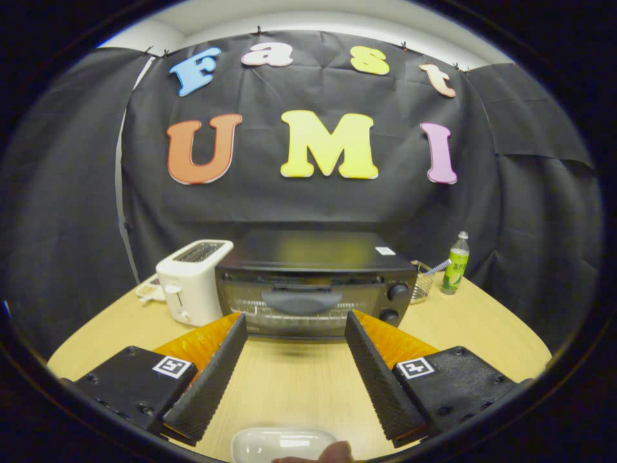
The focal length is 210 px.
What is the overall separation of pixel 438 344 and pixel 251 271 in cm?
40.9

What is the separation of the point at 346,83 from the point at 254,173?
1.939ft

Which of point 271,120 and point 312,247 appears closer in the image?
point 312,247

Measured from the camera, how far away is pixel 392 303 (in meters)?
0.303

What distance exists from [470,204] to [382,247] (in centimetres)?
65.8

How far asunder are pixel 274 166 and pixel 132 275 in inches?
32.37

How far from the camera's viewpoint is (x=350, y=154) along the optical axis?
67.5 cm

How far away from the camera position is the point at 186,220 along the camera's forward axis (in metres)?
0.654

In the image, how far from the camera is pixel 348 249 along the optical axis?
1.268 feet

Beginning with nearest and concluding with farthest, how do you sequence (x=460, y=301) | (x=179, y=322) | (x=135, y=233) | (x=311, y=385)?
(x=311, y=385) < (x=179, y=322) < (x=460, y=301) < (x=135, y=233)

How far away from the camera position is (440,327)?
352mm

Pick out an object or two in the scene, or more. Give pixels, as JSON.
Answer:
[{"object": "white dish", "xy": [281, 444]}]

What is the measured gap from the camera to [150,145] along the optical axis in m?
0.569

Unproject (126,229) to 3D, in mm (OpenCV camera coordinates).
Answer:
(-762, -12, 615)

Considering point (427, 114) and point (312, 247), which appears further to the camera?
point (427, 114)

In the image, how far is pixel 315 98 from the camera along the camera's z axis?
0.636 m

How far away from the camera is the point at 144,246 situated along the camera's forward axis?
64.8cm

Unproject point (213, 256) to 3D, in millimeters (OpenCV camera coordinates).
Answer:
(-198, 59, 396)
